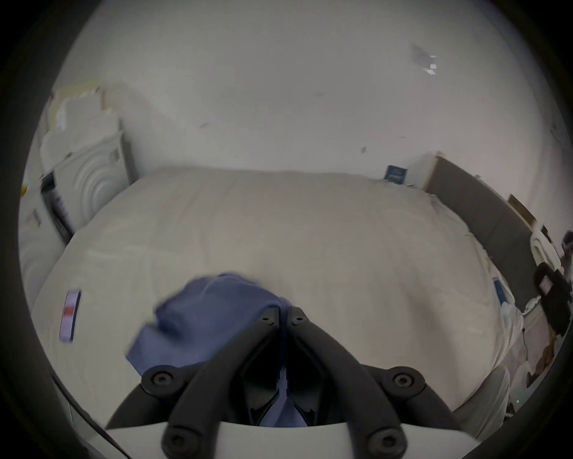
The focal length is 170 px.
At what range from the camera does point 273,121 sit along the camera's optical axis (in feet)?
2.792

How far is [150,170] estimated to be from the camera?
954mm

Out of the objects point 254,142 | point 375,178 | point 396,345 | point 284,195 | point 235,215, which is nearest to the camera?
point 396,345

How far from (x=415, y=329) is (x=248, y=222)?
57.0 centimetres

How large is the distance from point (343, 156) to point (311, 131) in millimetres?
256

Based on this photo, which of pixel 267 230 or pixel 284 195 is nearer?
pixel 267 230

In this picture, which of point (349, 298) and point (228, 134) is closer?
point (349, 298)

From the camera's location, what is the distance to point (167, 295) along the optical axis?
0.318m

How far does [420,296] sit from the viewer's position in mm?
367

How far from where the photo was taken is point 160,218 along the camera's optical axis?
0.519 metres

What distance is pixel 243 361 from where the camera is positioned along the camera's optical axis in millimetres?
54

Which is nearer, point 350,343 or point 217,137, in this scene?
point 350,343

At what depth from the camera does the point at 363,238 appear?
53.7cm

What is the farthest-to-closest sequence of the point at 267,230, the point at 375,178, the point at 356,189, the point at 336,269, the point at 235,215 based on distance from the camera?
the point at 375,178 > the point at 356,189 > the point at 235,215 > the point at 267,230 > the point at 336,269

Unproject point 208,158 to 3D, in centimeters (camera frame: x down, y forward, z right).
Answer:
(-44.5, 95.6, -48.5)

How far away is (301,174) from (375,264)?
0.652 metres

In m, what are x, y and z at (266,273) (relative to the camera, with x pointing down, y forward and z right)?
(0.105, 0.405, -0.048)

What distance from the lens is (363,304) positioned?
0.356 meters

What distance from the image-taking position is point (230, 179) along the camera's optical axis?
0.810 meters

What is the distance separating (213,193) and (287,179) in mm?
369

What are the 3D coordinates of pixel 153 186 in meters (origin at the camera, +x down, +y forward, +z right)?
(-0.234, 0.726, -0.706)

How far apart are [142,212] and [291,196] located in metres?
0.628

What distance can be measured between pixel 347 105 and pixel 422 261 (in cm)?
88.4
